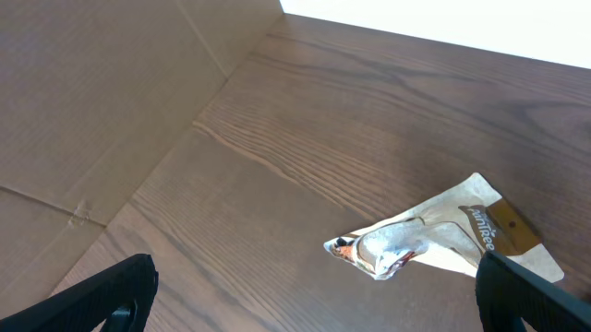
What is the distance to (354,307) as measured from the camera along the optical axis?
372 mm

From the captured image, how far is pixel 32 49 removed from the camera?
381 millimetres

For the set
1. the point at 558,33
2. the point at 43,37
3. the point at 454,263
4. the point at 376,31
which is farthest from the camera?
the point at 376,31

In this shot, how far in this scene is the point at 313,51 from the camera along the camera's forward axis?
61.1 cm

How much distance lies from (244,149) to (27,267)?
38.8cm

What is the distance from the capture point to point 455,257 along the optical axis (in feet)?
1.084

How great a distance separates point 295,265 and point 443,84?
0.368 metres

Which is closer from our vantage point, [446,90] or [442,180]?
[442,180]

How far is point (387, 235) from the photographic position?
1.202 feet

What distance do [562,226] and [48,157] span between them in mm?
688

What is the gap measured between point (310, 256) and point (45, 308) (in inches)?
14.72

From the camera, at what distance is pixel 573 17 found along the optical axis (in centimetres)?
39.0

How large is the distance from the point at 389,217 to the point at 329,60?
333mm

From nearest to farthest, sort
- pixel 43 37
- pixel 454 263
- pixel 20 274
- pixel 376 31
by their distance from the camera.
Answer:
pixel 454 263, pixel 43 37, pixel 20 274, pixel 376 31

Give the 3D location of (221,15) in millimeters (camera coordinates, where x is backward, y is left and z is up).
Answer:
(-578, 148, 294)

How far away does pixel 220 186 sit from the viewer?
20.49 inches

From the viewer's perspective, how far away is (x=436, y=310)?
0.345 metres

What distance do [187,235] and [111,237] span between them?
0.163 metres

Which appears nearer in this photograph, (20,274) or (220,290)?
(220,290)

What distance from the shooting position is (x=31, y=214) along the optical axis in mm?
446

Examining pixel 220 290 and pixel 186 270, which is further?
pixel 186 270

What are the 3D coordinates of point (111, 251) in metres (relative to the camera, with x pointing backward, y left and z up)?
(-0.524, 0.329, -0.150)

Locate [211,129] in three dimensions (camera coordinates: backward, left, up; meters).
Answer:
(-0.591, 0.169, 0.073)
